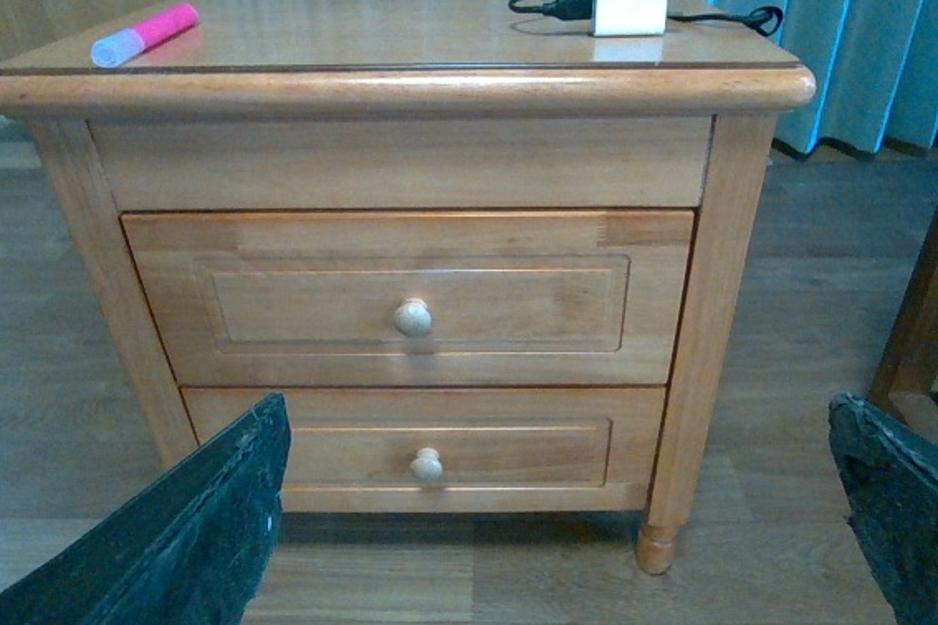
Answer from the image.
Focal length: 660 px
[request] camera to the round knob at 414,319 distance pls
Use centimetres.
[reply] 44 cm
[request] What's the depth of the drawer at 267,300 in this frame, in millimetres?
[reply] 452 mm
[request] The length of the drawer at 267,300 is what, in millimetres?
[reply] 366 mm
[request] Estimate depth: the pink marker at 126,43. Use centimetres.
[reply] 38 cm
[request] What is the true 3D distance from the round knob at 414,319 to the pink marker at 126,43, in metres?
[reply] 0.24 m
